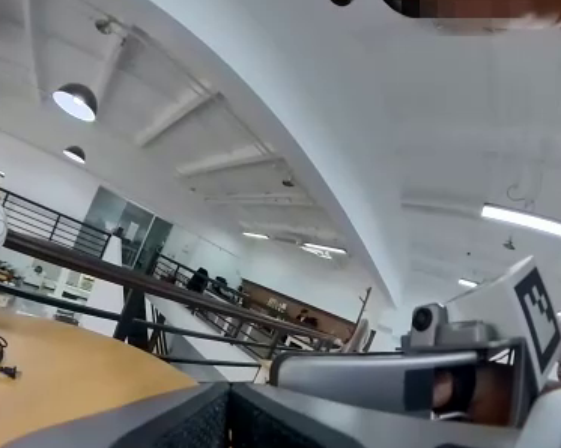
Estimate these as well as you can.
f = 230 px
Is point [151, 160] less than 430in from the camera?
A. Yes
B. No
A
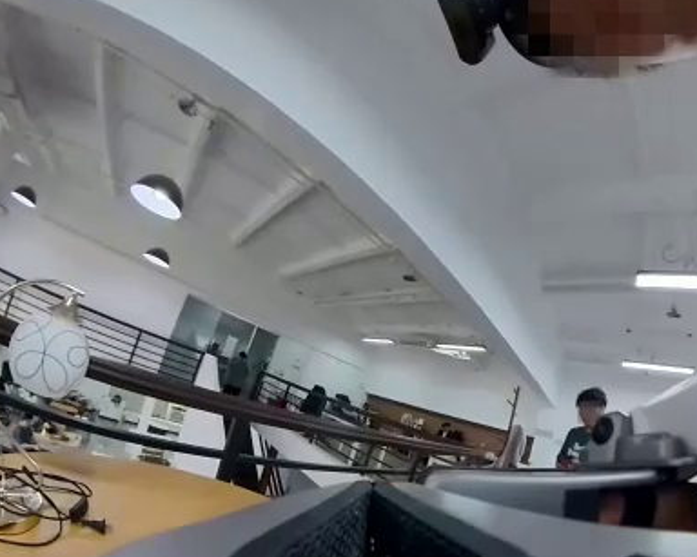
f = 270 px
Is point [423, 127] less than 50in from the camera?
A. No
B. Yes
A
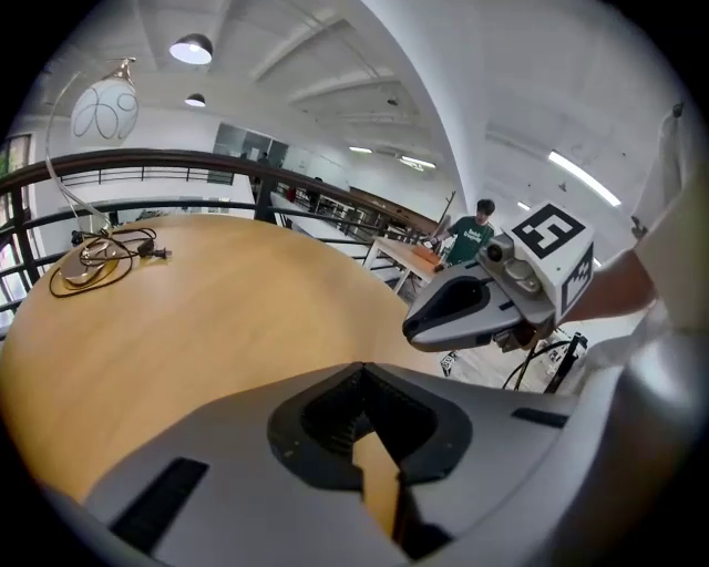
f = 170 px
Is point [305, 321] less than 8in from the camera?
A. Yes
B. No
B
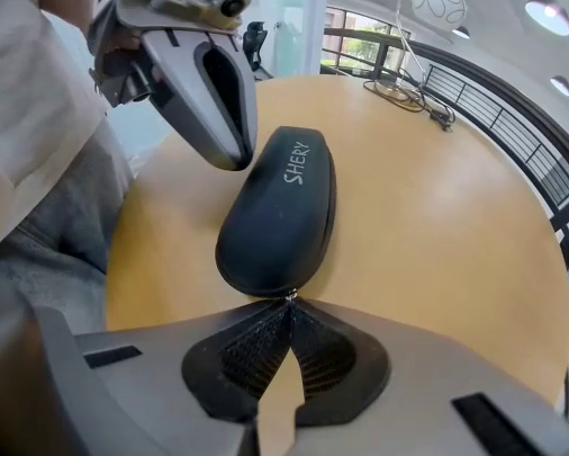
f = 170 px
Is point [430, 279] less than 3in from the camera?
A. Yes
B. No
B
